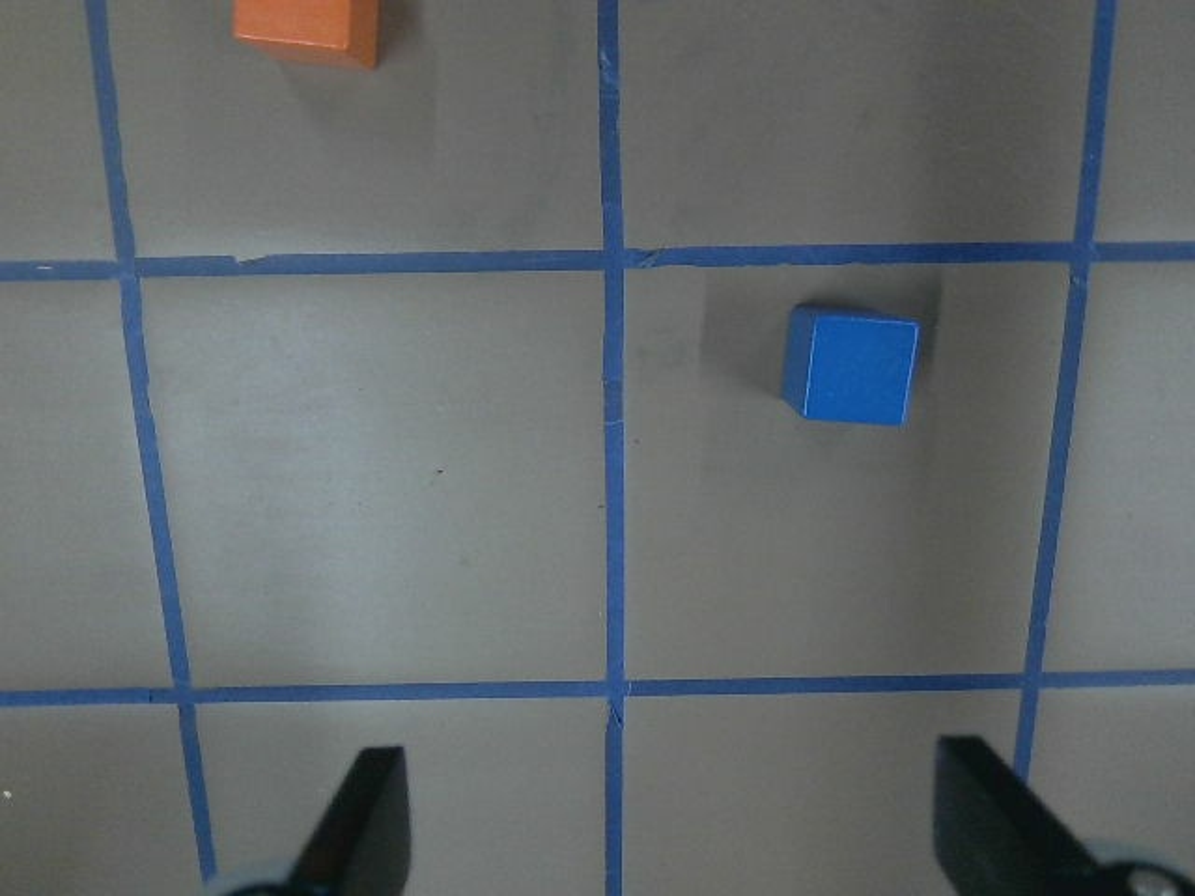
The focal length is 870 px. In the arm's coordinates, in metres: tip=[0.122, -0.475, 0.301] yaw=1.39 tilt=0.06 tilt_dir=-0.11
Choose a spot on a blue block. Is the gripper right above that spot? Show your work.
Blue block: pixel (848, 363)
Where the gripper would land: (622, 457)
Error right in the image ≈ 0.104 m
Error up in the image ≈ 0.052 m
Image right, in the arm's axes = (cos(yaw), sin(yaw)) = (cos(1.39), sin(1.39)) = (0.180, 0.984)
Image up, in the arm's axes = (-sin(yaw), cos(yaw)) = (-0.984, 0.180)
Move = error right × image right + error up × image up = 0.104 × (0.180, 0.984) + 0.052 × (-0.984, 0.180) = (-0.032, 0.112) m
Goal = tip + move = (0.122, -0.475) + (-0.032, 0.112) = (0.090, -0.363) m
Length of the move = √((-0.032)² + 0.112²) = 0.116 m
Lined up (within 0.02 m)? 0.116 ≥ 0.02, so no
